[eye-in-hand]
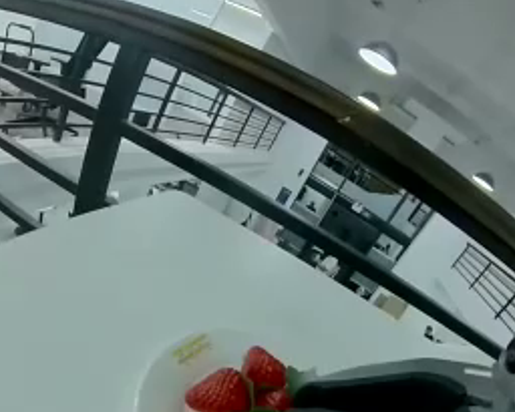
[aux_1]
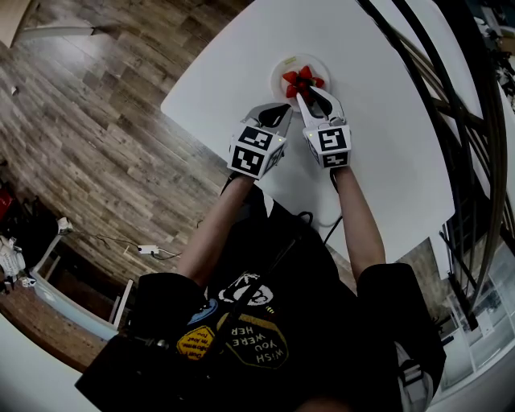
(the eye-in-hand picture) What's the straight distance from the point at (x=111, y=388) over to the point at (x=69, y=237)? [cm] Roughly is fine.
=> 16
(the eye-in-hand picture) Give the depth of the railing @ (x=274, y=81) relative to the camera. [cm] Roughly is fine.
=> 54
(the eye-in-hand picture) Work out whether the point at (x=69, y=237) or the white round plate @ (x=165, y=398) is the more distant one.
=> point at (x=69, y=237)
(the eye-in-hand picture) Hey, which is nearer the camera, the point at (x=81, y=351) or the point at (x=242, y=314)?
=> point at (x=81, y=351)
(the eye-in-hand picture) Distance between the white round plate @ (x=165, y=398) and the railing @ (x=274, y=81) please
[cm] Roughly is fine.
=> 51
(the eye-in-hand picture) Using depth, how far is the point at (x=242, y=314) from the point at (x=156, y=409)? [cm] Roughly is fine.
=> 14
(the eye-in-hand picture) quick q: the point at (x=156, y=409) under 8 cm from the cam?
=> no
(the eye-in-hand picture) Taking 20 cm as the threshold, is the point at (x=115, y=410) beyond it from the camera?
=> no
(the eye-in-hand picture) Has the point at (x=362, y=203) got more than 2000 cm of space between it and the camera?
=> no
